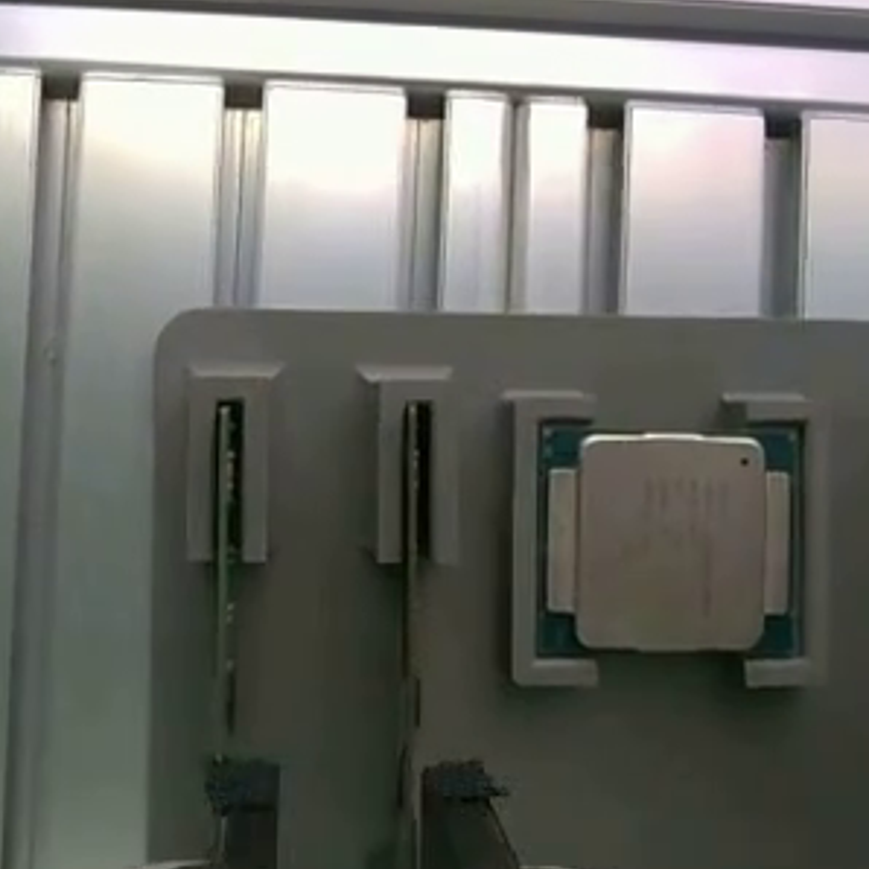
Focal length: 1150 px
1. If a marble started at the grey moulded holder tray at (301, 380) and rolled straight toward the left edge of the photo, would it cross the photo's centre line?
No.
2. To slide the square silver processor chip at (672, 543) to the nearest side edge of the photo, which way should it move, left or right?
Right.
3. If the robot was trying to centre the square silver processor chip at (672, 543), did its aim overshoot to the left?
Yes.
